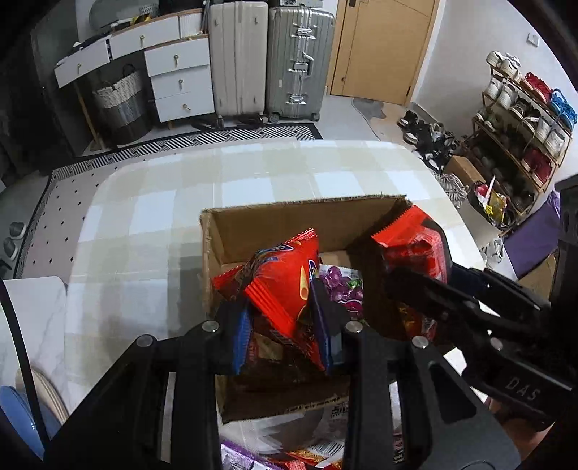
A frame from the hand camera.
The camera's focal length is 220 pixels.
How far does the spot at <422, 265> lie from the point of view of this shot? Roughly is fine. Say it as you would aloud.
=> Eleven centimetres.
Guess how far the spot at <374, 190> is from the lens. Roughly is fine. Say it as you would aloud.
=> Thirty-five centimetres.
For the log: distance between the spot at <191, 184> and the spot at <123, 308>? Roughly is fine. Say it as you would aloud.
=> Twenty-one centimetres.
For this photo, is the spot at <155, 206> or the spot at <429, 99> closer to the camera?
=> The spot at <155, 206>.
Is it the spot at <240, 46> or the spot at <123, 308> that's farther from the camera?
=> The spot at <240, 46>.
Tell me the distance between the spot at <155, 206> and the spot at <429, 99>. Roughly is fine. Say it as you would aloud.
=> Two hundred sixty-four centimetres.
the depth at the spot at <191, 184>? Roughly is fine. Say it as you would aloud.
=> Thirty-three centimetres.
